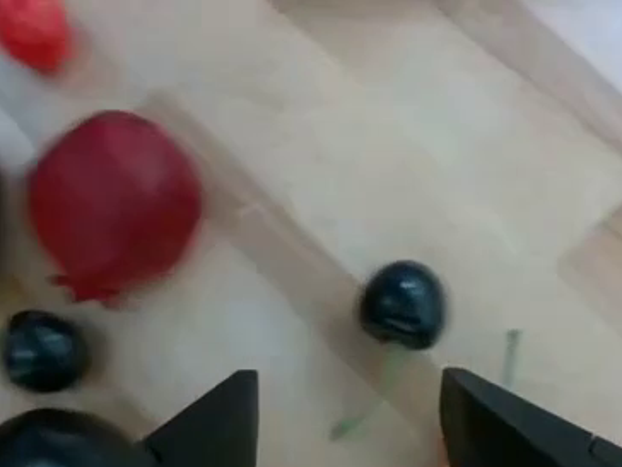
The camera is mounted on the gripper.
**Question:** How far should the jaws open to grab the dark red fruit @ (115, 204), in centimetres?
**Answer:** Maybe 4.4cm.

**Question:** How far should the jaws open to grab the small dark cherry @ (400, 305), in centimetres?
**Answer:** Maybe 2.3cm.

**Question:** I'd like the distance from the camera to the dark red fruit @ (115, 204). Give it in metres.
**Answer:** Somewhere near 0.135m.

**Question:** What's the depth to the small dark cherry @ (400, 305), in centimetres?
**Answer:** Roughly 14.7cm.

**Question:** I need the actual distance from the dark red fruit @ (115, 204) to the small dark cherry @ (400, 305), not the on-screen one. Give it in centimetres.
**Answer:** roughly 7.6cm

